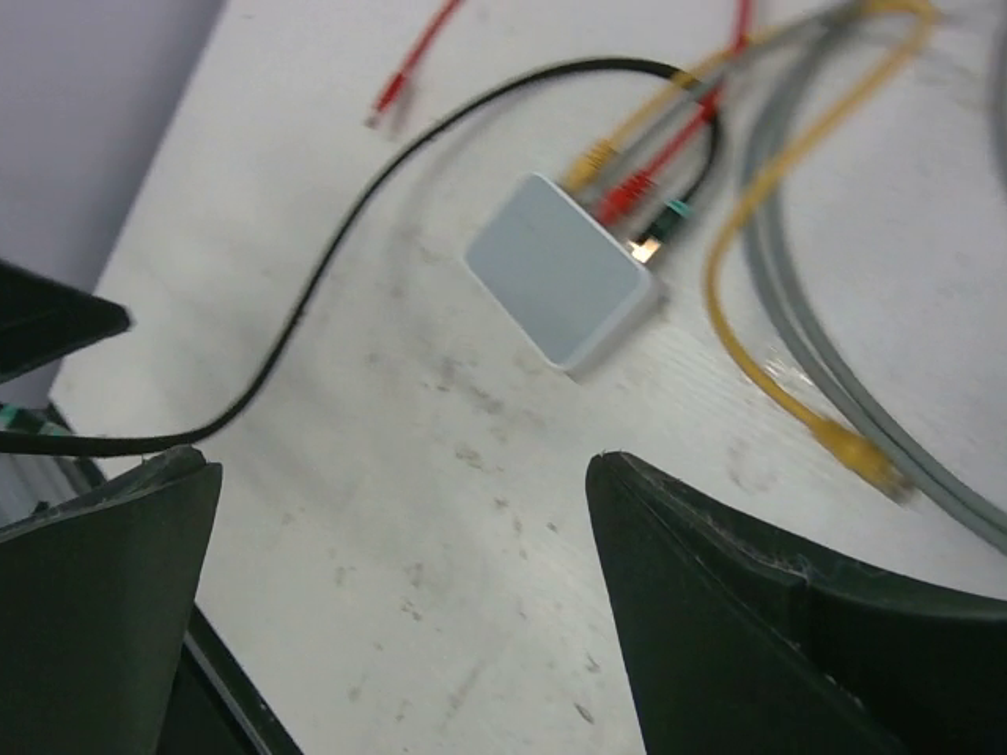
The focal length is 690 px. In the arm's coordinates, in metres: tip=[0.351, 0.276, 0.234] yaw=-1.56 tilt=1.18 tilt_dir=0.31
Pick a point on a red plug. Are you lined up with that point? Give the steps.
Red plug: at (623, 198)
Where the gripper would land if lowered vertically: (680, 494)
Gap right in the image ≈ -0.012 m
Gap up in the image ≈ 0.153 m
Image right, in the arm's axes = (cos(yaw), sin(yaw)) = (cos(-1.56), sin(-1.56)) = (0.011, -1.000)
Image up, in the arm's axes = (-sin(yaw), cos(yaw)) = (1.000, 0.011)
Move = gap right * image right + gap up * image up = -0.012 * (0.011, -1.000) + 0.153 * (1.000, 0.011) = (0.153, 0.014) m
Target = tip + move = (0.351, 0.276) + (0.153, 0.014) = (0.504, 0.290) m
Distance to move = sqrt(0.153^2 + 0.014^2) = 0.154 m
Lined up (within 0.02 m)? 0.154 >= 0.02, so no
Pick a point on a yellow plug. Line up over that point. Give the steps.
Yellow plug: at (592, 158)
Where the gripper would land if lowered vertically: (680, 494)
Gap right in the image ≈ -0.027 m
Gap up in the image ≈ 0.181 m
Image right, in the arm's axes = (cos(yaw), sin(yaw)) = (cos(-1.56), sin(-1.56)) = (0.011, -1.000)
Image up, in the arm's axes = (-sin(yaw), cos(yaw)) = (1.000, 0.011)
Move = gap right * image right + gap up * image up = -0.027 * (0.011, -1.000) + 0.181 * (1.000, 0.011) = (0.181, 0.029) m
Target = tip + move = (0.351, 0.276) + (0.181, 0.029) = (0.532, 0.305) m
Distance to move = sqrt(0.181^2 + 0.029^2) = 0.183 m
Already lined up (within 0.02 m)? 0.183 >= 0.02, so no
